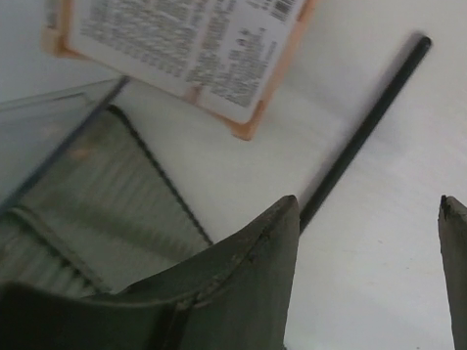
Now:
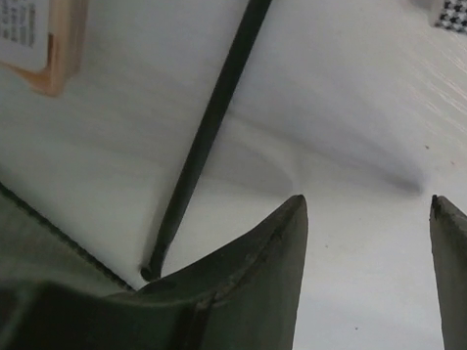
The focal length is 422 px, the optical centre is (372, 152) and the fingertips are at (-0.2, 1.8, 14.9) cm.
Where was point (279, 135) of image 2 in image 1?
[387, 175]
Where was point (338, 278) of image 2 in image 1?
[417, 296]
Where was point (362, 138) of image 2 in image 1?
[451, 181]
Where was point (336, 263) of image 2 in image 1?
[415, 283]
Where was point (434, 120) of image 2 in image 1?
out of view
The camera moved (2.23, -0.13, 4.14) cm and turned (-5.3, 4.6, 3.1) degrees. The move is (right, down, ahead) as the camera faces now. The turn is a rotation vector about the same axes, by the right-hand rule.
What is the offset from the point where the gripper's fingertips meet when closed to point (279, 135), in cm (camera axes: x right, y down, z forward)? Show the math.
Same point in image 1: (387, 175)
Lens distortion: small
Without the rotation = (387, 175) rotated by (5.3, -4.6, -3.1) degrees = (353, 136)
Disparity in x = 353 - 279 = 74 px
Pixels from centre = 353 - 372 = -19 px
Depth = (focal length · move right - pixels from centre · move ahead) / disparity = (422 · 2.23 - (-19) · 4.14) / 74 = (941.06 - (-78.66)) / 74 = 1019.72 / 74 = 13.8 cm
Right of the camera = (x - centre x) · depth / focal length = (279 - 372) · 13.8 / 422 = -3.0 cm
Down from the camera = (y - centre y) · depth / focal length = (135 - 152) · 13.8 / 422 = -0.6 cm
From the fingertips = (right, down, depth) - fingertips = (-3.0, -0.6, 13.8) - (-0.2, 1.8, 14.9) = (-2.8, -2.4, -1.1) cm
Between the fingers? no
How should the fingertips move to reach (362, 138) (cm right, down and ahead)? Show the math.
Same point in image 1: (451, 181)
Lens distortion: small
Without the rotation = (451, 181) rotated by (5.3, -4.6, -3.1) degrees = (417, 138)
Disparity in x = 417 - 362 = 55 px
Pixels from centre = 417 - 372 = 45 px
Depth = (focal length · move right - pixels from centre · move ahead) / disparity = (422 · 2.23 - 45 · 4.14) / 55 = (941.06 - 186.3) / 55 = 754.76 / 55 = 13.7 cm
Right of the camera = (x - centre x) · depth / focal length = (362 - 372) · 13.7 / 422 = -0.3 cm
Down from the camera = (y - centre y) · depth / focal length = (138 - 152) · 13.7 / 422 = -0.5 cm
From the fingertips = (right, down, depth) - fingertips = (-0.3, -0.5, 13.7) - (-0.2, 1.8, 14.9) = (-0.1, -2.3, -1.2) cm
Between the fingers? no
